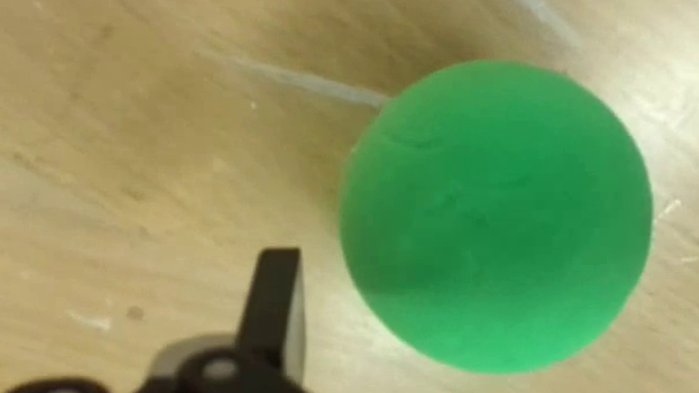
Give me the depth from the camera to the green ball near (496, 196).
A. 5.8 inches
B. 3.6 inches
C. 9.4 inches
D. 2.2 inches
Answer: A
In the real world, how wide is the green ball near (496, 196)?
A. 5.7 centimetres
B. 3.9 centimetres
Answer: A
